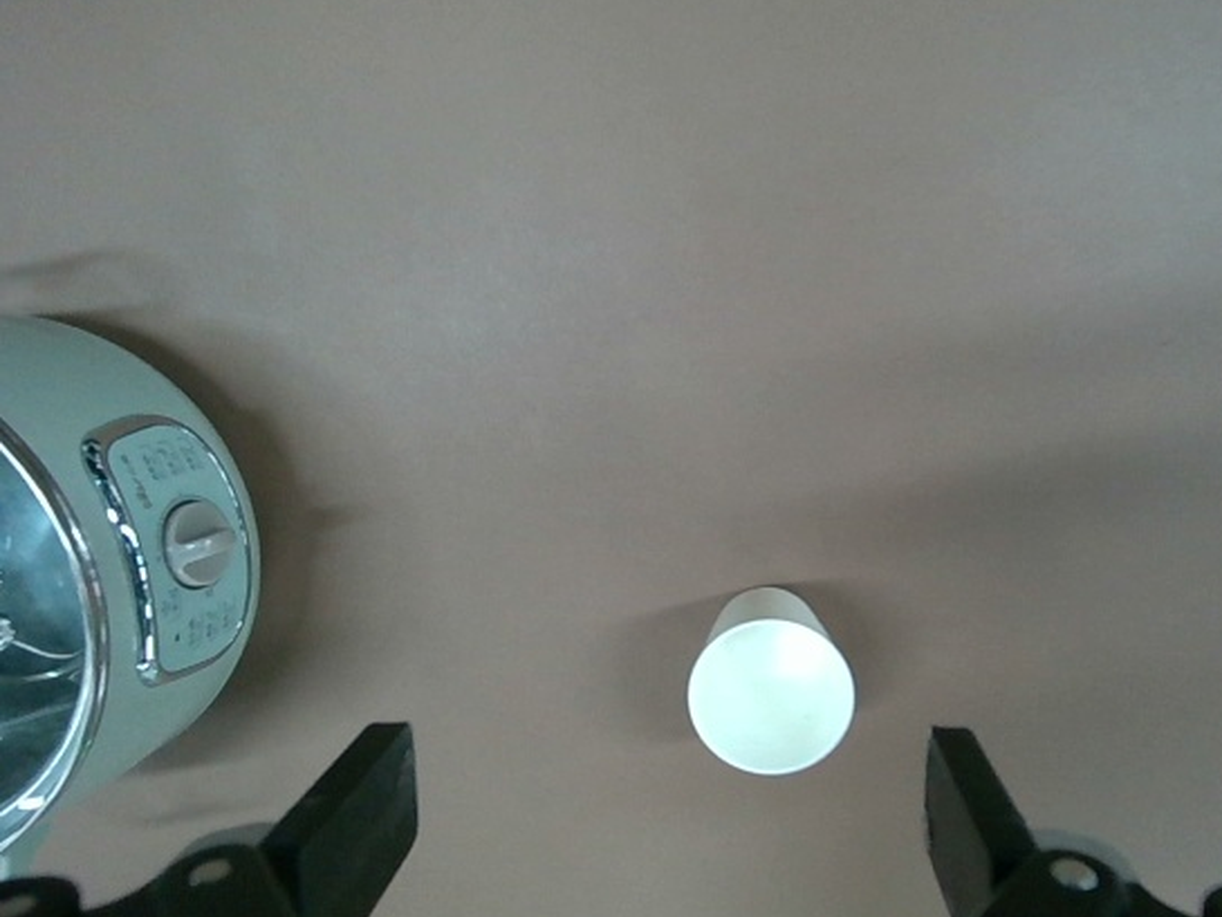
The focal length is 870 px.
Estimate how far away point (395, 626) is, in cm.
48.9
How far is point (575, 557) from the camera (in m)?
0.482
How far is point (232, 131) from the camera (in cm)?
45.2
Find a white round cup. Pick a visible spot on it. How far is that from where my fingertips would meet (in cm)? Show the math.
Where the fingertips would meet: pixel (670, 773), depth ≈ 16.4 cm
White round cup: pixel (770, 687), depth ≈ 40.6 cm
Forward = object depth − fingertip depth = 40.6 − 16.4 = 24.2 cm
Right of the fingertips ≈ 3.2 cm
Down from the fingertips ≈ 5.1 cm
Distance = √(forward² + right² + down²) = √(24.2² + 3.2² + 5.1²) = 24.9 cm
